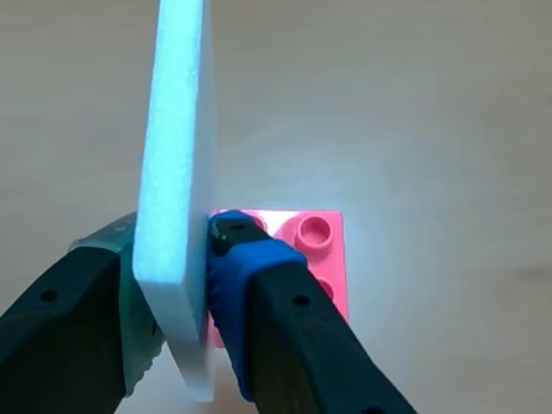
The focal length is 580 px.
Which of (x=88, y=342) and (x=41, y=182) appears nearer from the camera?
(x=88, y=342)

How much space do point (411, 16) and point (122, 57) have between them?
0.499ft

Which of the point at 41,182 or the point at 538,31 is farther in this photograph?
the point at 538,31

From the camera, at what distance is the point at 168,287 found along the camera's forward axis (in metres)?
0.084

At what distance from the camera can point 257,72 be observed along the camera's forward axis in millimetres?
278

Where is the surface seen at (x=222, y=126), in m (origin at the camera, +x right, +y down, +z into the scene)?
(-0.024, -0.036, 0.259)

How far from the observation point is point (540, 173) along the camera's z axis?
25.8cm

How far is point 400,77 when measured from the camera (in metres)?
0.285

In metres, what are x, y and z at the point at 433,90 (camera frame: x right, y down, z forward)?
(0.076, -0.056, 0.282)

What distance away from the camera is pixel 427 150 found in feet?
0.858

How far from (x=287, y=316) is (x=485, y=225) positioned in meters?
0.180

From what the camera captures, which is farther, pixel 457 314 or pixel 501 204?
pixel 501 204

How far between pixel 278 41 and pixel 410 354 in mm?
166

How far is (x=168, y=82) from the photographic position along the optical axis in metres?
0.091

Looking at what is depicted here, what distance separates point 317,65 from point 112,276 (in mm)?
208

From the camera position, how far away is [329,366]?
73 millimetres

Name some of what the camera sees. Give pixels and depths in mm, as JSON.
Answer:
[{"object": "upright leaf card", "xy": [176, 90], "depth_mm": 91}]

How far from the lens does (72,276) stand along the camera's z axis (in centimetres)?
9.3
